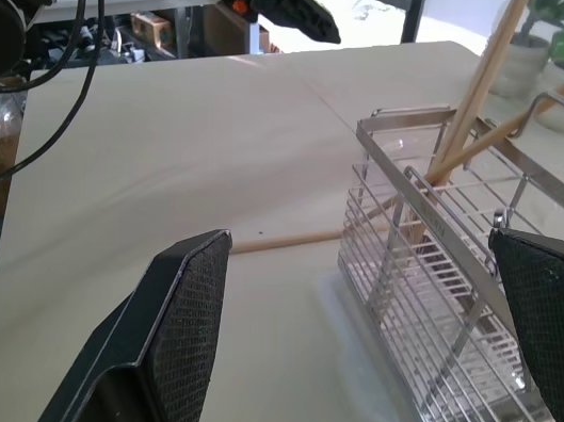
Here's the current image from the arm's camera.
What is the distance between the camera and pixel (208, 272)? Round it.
Approximately 9 cm.
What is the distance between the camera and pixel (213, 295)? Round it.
Approximately 9 cm.
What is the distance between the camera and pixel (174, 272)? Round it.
Approximately 7 cm.
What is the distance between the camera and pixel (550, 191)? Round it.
Approximately 23 cm.
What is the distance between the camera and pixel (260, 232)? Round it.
Approximately 40 cm.
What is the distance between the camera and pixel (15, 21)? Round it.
Approximately 27 cm.
